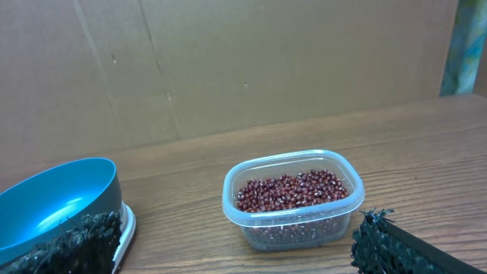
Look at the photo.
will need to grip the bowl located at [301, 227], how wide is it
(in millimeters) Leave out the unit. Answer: 151
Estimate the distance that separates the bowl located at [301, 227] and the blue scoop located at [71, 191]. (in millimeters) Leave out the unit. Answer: 350
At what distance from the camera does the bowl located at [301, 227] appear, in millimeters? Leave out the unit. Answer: 265
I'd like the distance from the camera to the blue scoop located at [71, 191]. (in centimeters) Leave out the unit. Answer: 38.3
